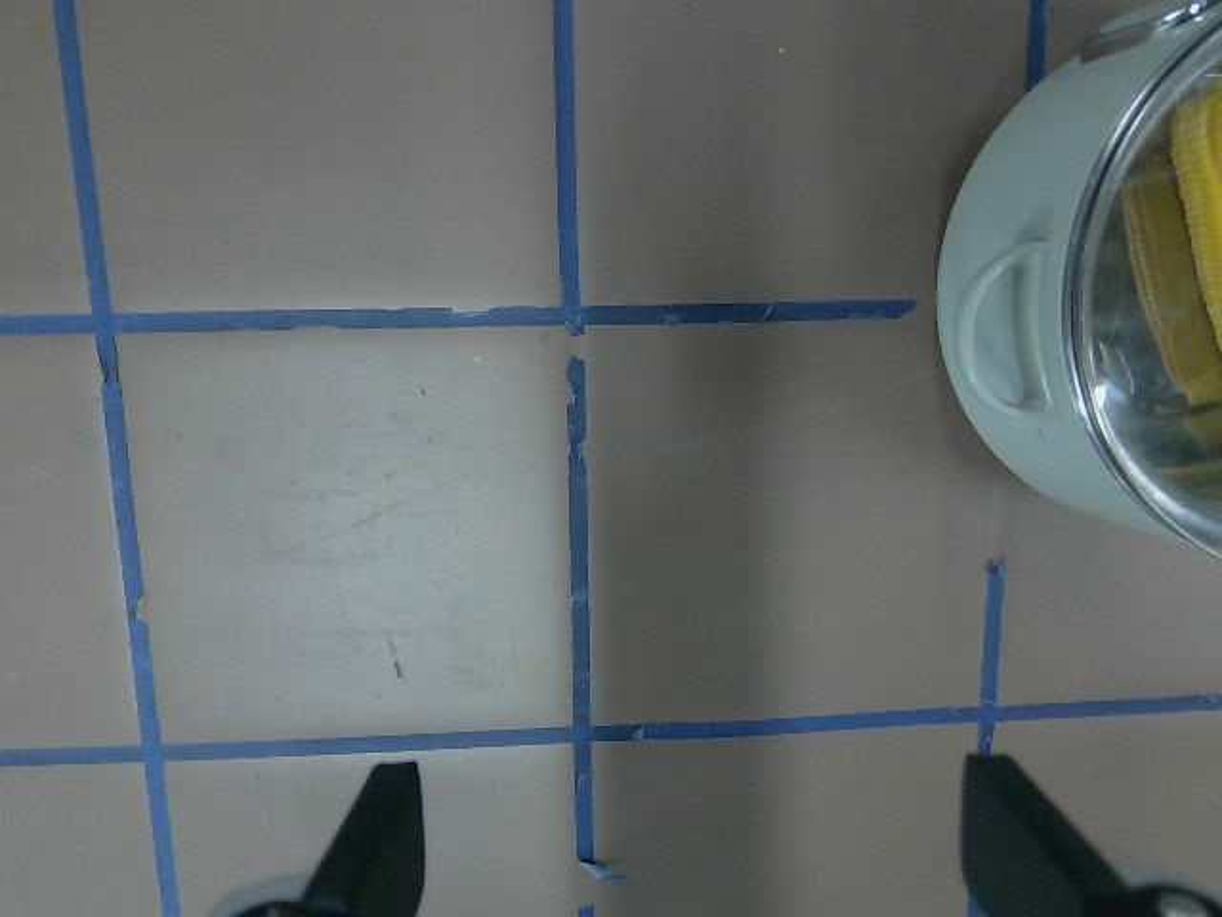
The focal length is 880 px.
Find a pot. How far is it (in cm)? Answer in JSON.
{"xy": [1011, 346], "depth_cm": 38.1}
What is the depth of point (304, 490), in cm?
47.0
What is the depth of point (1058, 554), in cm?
50.8
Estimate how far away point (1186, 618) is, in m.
0.521
